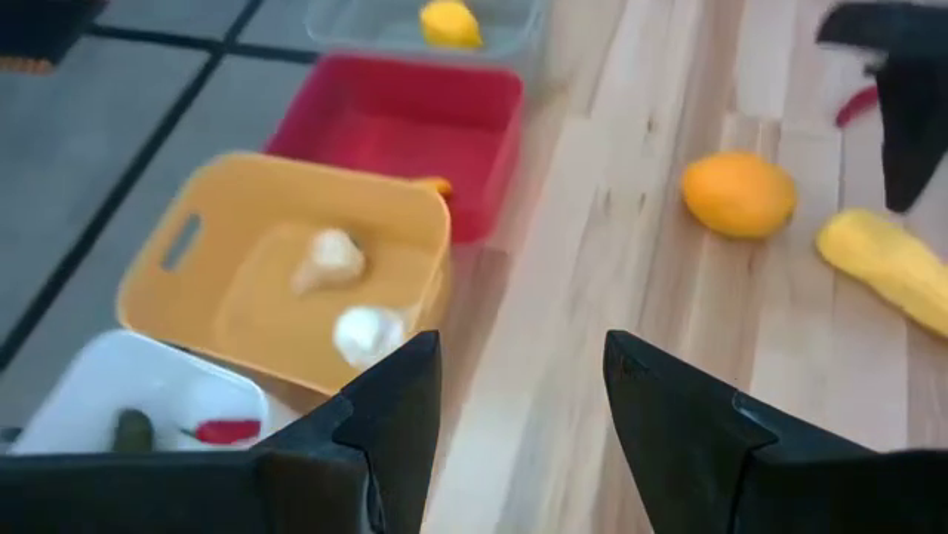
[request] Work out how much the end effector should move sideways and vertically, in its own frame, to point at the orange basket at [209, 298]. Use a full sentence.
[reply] Move the gripper 0.221 m to the left and 0.092 m down.
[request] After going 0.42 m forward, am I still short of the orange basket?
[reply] Nope.
